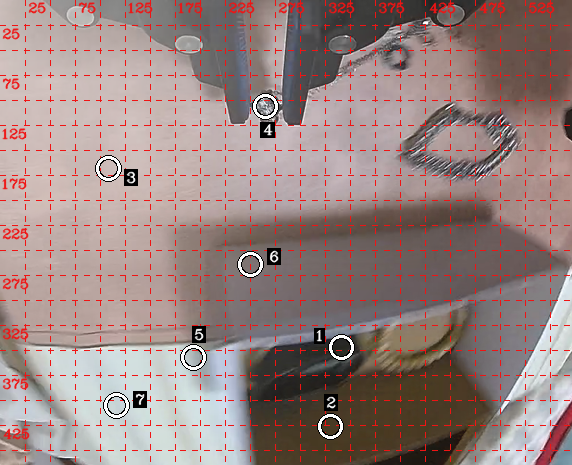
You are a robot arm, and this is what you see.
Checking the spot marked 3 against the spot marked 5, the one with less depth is the spot marked 3.
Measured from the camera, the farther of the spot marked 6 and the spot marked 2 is the spot marked 2.
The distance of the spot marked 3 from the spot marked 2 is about 193 mm.
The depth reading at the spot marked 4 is 129 mm.
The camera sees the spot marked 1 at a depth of 186 mm.
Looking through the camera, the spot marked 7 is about 211 mm away.
